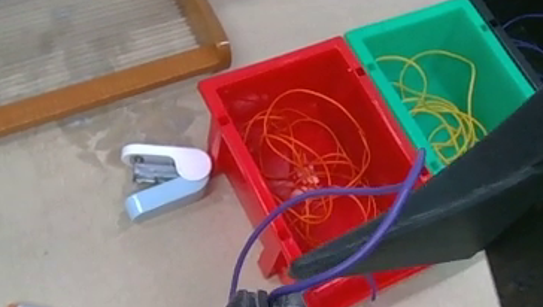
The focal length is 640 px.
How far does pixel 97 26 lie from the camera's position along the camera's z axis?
549 mm

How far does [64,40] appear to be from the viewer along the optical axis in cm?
53.6

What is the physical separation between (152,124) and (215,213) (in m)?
0.090

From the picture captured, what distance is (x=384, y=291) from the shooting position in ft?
1.582

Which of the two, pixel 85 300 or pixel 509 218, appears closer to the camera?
pixel 509 218

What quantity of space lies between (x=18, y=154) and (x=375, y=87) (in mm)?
268

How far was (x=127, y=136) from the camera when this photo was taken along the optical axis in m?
0.508

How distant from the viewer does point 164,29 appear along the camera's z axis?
55.9 centimetres

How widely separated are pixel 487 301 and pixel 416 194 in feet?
1.082

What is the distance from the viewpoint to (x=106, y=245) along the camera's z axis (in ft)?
1.525

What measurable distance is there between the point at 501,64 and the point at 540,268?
33.7 cm

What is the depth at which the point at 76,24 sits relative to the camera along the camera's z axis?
54.6cm

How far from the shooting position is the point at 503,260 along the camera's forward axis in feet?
0.721

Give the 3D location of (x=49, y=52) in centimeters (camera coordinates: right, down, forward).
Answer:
(-17.6, -8.0, 52.7)

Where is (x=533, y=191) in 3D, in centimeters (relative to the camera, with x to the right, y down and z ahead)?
(7.9, 1.2, 18.9)

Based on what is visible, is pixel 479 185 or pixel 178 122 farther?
pixel 178 122

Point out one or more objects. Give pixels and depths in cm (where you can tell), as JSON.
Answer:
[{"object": "dark purple cable", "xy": [319, 194]}, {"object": "red bin", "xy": [237, 137], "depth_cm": 43.3}]

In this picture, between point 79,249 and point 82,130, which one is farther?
point 82,130
